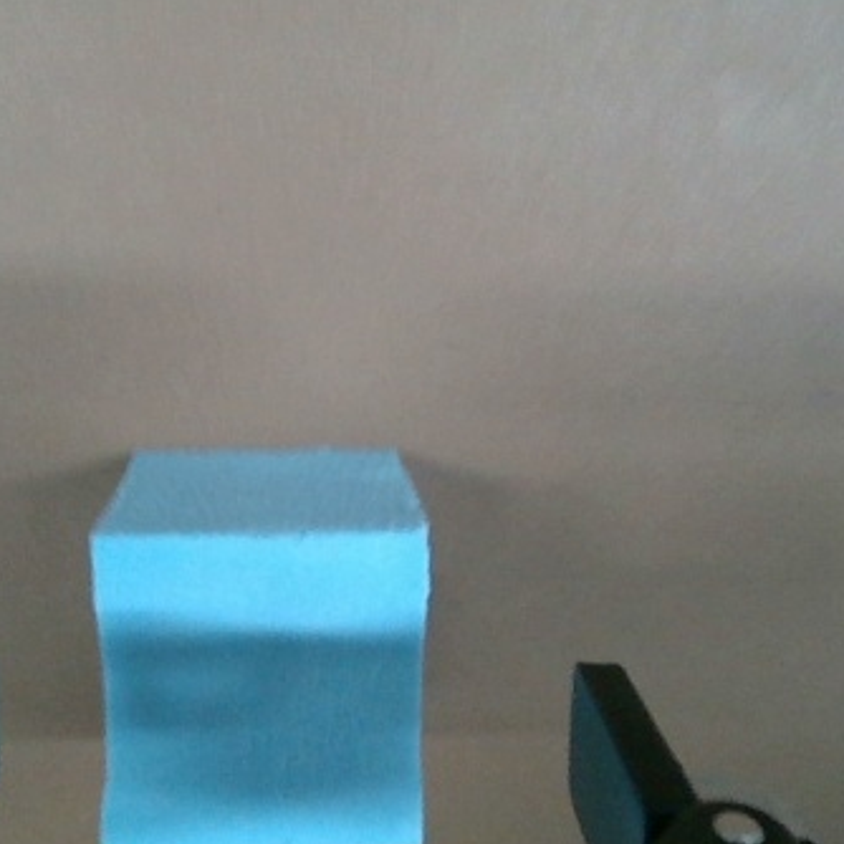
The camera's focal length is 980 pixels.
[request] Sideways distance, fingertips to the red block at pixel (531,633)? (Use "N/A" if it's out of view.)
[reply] N/A
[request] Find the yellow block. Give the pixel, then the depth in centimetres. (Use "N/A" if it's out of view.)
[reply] N/A
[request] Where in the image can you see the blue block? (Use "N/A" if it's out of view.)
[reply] (259,683)
